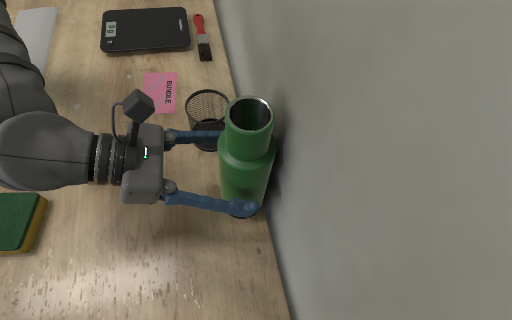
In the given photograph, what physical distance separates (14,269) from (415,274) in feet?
1.82

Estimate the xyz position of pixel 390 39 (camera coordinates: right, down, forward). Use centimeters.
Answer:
(6.6, -5.9, 13.4)

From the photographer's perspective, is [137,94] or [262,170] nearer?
[137,94]

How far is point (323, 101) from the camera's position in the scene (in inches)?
8.47

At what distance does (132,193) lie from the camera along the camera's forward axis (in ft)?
1.02

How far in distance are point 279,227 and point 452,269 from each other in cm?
32.5

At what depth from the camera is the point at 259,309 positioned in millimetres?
427

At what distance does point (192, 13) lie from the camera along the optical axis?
791 millimetres

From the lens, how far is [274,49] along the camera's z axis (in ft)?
1.05

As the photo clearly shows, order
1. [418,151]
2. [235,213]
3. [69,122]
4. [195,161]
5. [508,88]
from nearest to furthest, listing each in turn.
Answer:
[508,88], [418,151], [69,122], [235,213], [195,161]

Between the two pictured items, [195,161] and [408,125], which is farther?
[195,161]

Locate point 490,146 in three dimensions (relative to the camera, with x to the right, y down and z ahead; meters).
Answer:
(0.081, -0.005, 0.095)

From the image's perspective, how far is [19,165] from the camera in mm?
263

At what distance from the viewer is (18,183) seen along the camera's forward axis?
0.26 metres

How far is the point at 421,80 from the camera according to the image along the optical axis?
4.69 inches

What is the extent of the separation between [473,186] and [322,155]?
133 millimetres

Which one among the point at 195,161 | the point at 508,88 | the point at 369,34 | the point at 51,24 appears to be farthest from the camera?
the point at 51,24

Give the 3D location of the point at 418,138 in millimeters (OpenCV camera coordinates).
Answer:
(75, -10, 126)

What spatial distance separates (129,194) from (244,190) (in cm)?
14.7

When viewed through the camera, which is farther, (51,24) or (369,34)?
(51,24)

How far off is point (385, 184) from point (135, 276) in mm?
425

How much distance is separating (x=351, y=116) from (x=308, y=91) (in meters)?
0.07

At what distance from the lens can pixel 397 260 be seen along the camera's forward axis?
0.15 metres
